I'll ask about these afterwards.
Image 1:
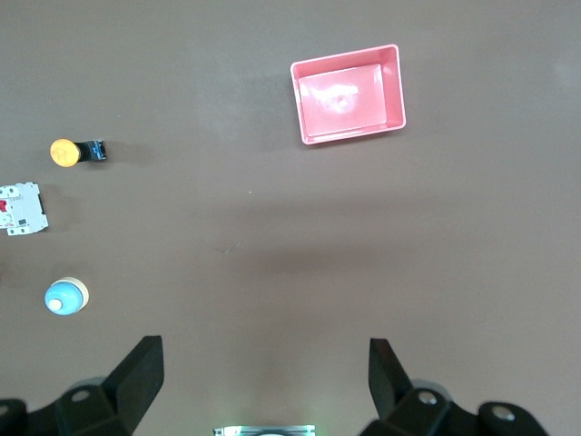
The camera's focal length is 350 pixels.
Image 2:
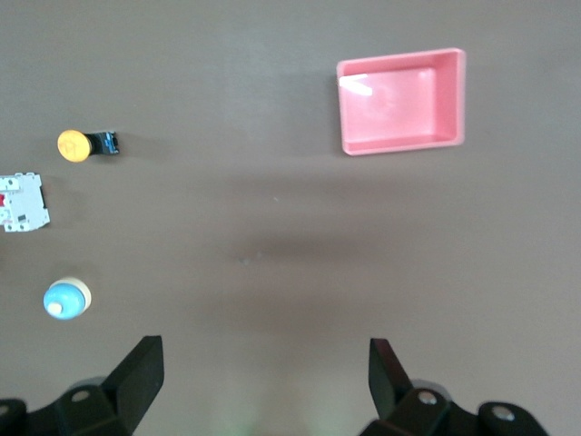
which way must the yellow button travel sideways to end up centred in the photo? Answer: Right
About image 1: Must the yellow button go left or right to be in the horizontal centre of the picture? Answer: Right
